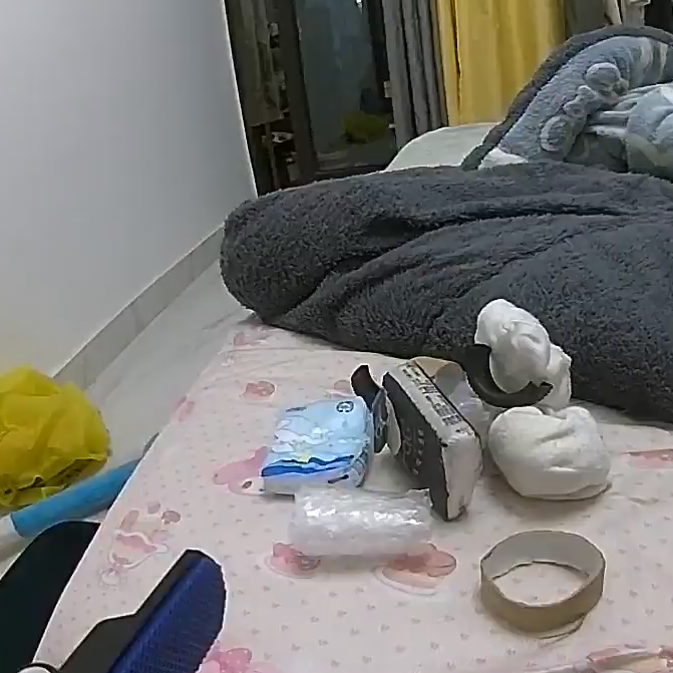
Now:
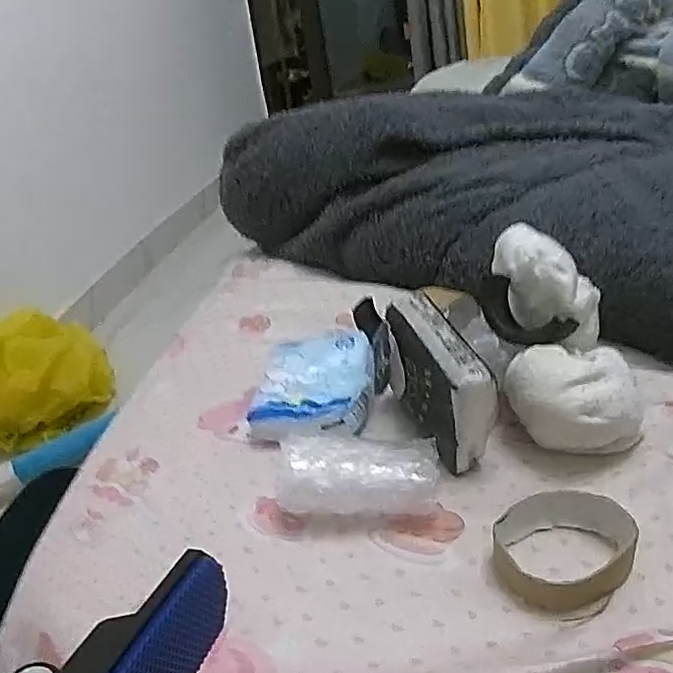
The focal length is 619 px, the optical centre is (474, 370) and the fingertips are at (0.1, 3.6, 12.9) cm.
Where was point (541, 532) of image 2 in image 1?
[522, 566]
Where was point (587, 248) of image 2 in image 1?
[558, 317]
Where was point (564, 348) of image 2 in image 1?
[539, 408]
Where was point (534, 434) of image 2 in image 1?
[514, 484]
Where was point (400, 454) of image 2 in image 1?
[398, 503]
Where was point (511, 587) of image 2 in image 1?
[496, 612]
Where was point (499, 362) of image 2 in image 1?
[483, 422]
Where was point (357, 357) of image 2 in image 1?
[357, 420]
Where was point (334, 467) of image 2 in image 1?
[342, 515]
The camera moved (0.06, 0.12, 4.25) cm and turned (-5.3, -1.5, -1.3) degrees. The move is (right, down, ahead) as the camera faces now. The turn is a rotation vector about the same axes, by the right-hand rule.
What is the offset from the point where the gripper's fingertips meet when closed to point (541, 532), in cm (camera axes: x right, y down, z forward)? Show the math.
In image 1: (522, 566)
Lens distortion: too large to triangulate
Depth: about 24.4 cm
Right of the camera: about 2.8 cm
Down from the camera: about 6.5 cm
Offset = (right, down, depth) - fingertips = (2.8, 6.5, 24.4) - (0.1, 3.6, 12.9) = (2.7, 2.9, 11.5) cm
If I closed now, would that point be between the fingertips? no
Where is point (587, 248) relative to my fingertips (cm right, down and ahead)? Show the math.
In image 1: (558, 317)
Lens distortion: too large to triangulate
Depth: about 34.4 cm
Right of the camera: about 6.5 cm
Down from the camera: about -7.0 cm
Offset = (right, down, depth) - fingertips = (6.5, -7.0, 34.4) - (0.1, 3.6, 12.9) = (6.4, -10.6, 21.5) cm
If I closed now, would that point be between the fingertips? no
